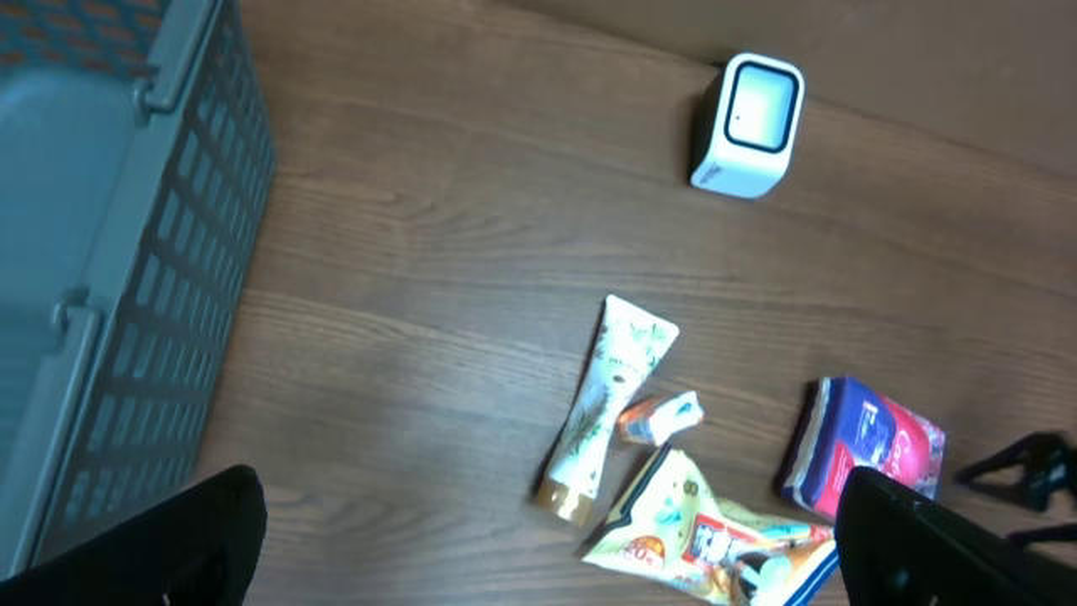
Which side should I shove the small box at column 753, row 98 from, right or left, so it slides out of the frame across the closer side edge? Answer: left
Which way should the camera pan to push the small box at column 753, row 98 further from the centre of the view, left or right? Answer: left
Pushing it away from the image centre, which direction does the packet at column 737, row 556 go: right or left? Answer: right
